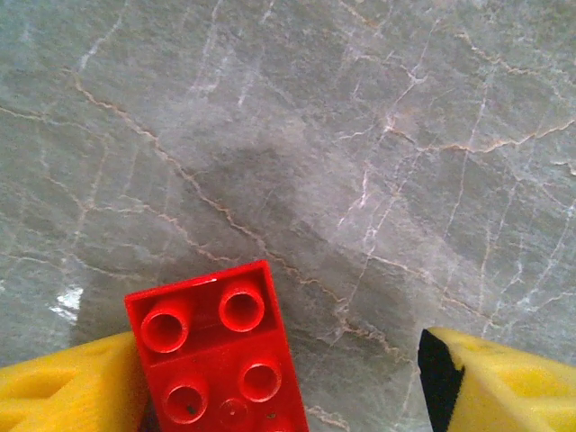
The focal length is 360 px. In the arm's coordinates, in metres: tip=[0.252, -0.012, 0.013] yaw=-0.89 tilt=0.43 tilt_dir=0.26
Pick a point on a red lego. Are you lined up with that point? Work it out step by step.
Red lego: pixel (216, 360)
Spot straight below the gripper: (288, 347)
Gap right in the image: about -0.018 m
Gap up in the image: about 0.007 m, after correcting for the viewing angle (in raw pixels, the point is below the landing spot)
Image right, in the arm's axes = (cos(yaw), sin(yaw)) = (cos(-0.89), sin(-0.89)) = (0.629, -0.777)
Image up, in the arm's axes = (-sin(yaw), cos(yaw)) = (0.777, 0.629)
Move = gap right * image right + gap up * image up = -0.018 * (0.629, -0.777) + 0.007 * (0.777, 0.629) = (-0.006, 0.018) m
Goal = tip + move = (0.252, -0.012) + (-0.006, 0.018) = (0.246, 0.006) m
Distance to move = sqrt((-0.006)^2 + 0.018^2) = 0.019 m
Lined up (within 0.02 m)? 0.019 < 0.02, so yes
